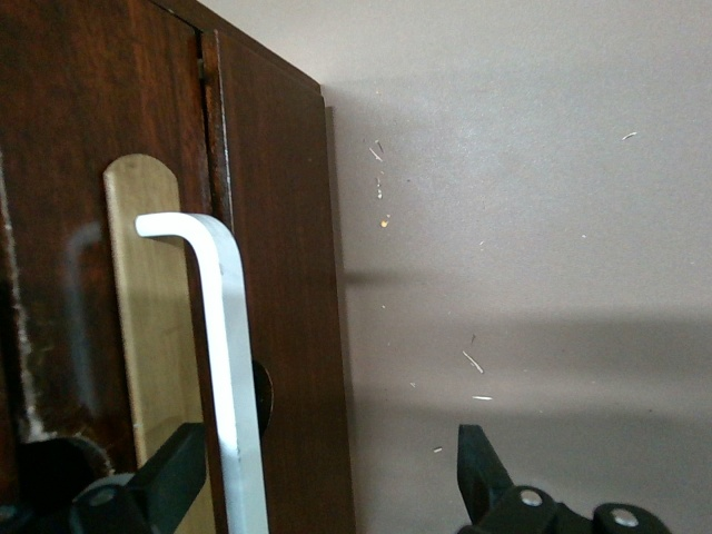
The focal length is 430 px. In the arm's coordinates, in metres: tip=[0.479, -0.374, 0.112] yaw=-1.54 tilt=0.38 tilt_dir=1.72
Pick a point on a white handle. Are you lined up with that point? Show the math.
White handle: pixel (227, 367)
Where the gripper would land: (414, 344)
Gap right in the image ≈ -0.019 m
Gap up in the image ≈ 0.037 m (as if seen from straight overhead; perspective puts the point's pixel below the landing spot)
Image right, in the arm's axes = (cos(yaw), sin(yaw)) = (cos(-1.54), sin(-1.54)) = (0.031, -1.000)
Image up, in the arm's axes = (-sin(yaw), cos(yaw)) = (1.000, 0.031)
Move = gap right · image right + gap up · image up = -0.019 · (0.031, -1.000) + 0.037 · (1.000, 0.031) = (0.036, 0.020) m
Goal = tip + move = (0.479, -0.374) + (0.036, 0.020) = (0.515, -0.354) m
Distance to move = √(0.036² + 0.020²) = 0.041 m
Lined up (within 0.02 m)? 0.041 ≥ 0.02, so no
